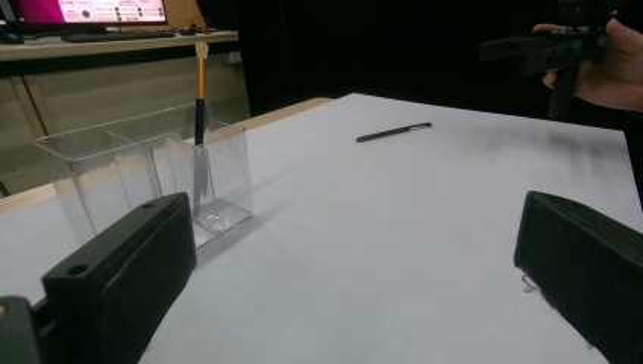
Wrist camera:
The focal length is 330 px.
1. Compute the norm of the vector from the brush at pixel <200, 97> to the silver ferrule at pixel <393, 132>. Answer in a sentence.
The actual distance between the brush at pixel <200, 97> and the silver ferrule at pixel <393, 132> is close to 0.316 meters.
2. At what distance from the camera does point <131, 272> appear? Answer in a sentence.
Point <131, 272> is at a depth of 0.061 meters.
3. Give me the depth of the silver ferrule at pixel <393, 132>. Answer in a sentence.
The z-distance from the camera to the silver ferrule at pixel <393, 132> is 0.518 meters.
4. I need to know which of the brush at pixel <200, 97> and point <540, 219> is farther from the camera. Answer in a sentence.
Of the brush at pixel <200, 97> and point <540, 219>, the more distant from the viewpoint is the brush at pixel <200, 97>.
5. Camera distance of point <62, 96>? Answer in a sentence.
Looking through the camera, point <62, 96> is about 1.253 meters away.
